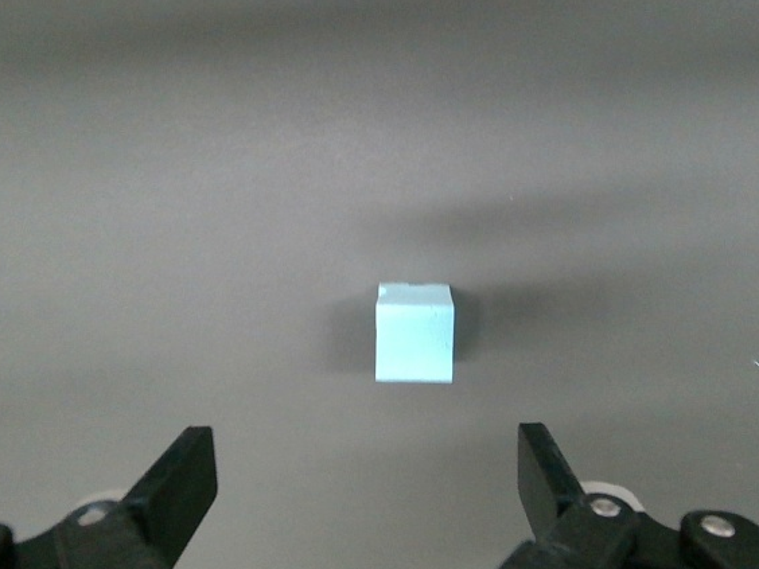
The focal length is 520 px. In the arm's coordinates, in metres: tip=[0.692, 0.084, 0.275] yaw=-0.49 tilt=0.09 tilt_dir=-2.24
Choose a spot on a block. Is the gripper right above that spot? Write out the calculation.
Block: at (413, 312)
Where the gripper would land: (394, 278)
Error right in the image ~ 0.015 m
Error up in the image ~ -0.013 m
Image right, in the arm's axes = (cos(yaw), sin(yaw)) = (cos(-0.49), sin(-0.49)) = (0.882, -0.471)
Image up, in the arm's axes = (-sin(yaw), cos(yaw)) = (0.471, 0.882)
Move = error right * image right + error up * image up = 0.015 * (0.882, -0.471) + (-0.013) * (0.471, 0.882) = (0.007, -0.019) m
Goal = tip + move = (0.692, 0.084) + (0.007, -0.019) = (0.699, 0.065) m
Length of the move = sqrt(0.007**2 + (-0.019)**2) = 0.02025 m
Lined up (within 0.02 m)? 0.02025 >= 0.02, so no
